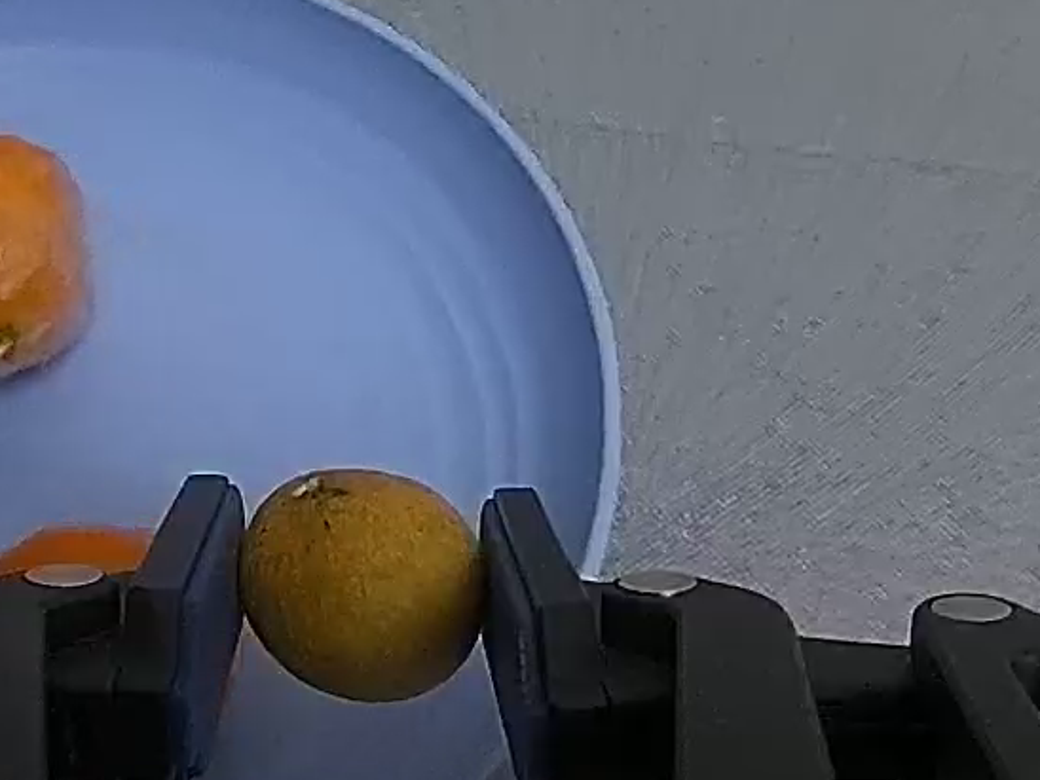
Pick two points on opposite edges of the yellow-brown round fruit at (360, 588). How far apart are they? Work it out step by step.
Actual size ~ 2.2 cm
Edge pixels: (352, 701), (370, 470)
Apparent size = sqrt((370 - 352)**2 + (701 - 470)**2) = 232 px
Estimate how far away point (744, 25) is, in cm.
28.5
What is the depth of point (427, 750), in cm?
17.6
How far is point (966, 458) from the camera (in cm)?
21.6
